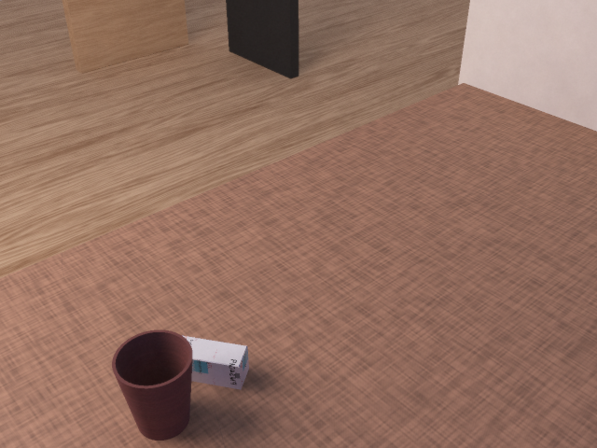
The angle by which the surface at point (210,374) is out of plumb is 0 degrees.
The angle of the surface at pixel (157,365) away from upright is 8 degrees.
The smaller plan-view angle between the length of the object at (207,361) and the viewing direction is 77 degrees.
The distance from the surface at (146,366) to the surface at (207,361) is 6 cm.
